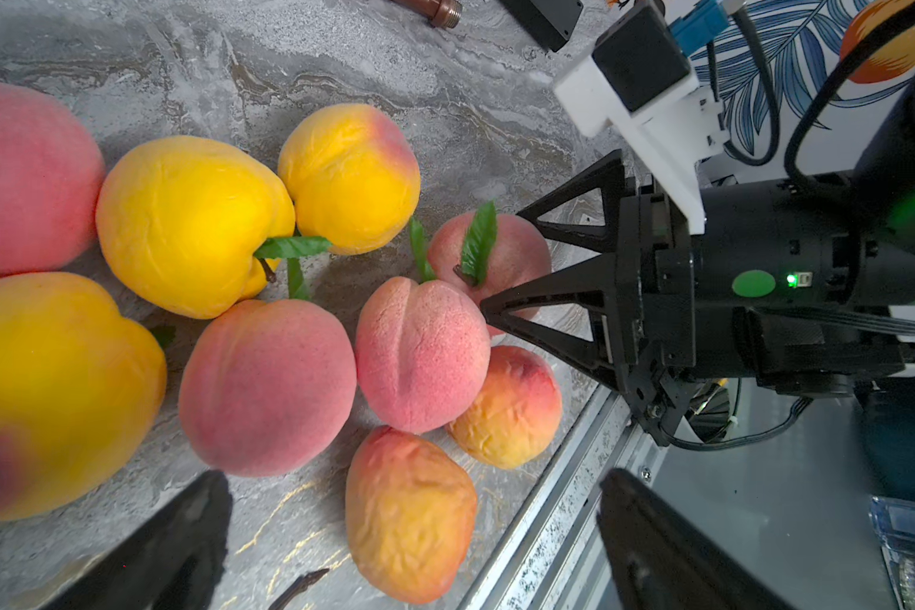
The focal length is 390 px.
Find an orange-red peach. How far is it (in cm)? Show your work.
Location: (409, 492)
Edges: (346, 497), (470, 539)
Size in the image = √((470 - 346)² + (539 - 497)²) = 131 px
True size ≈ 6.3 cm
Depth = focal length · true size / size in the image = 390 · 6.3 / 131 = 18.8 cm
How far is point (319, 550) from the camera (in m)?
0.216
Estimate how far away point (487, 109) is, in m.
0.352
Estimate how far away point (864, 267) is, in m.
0.166
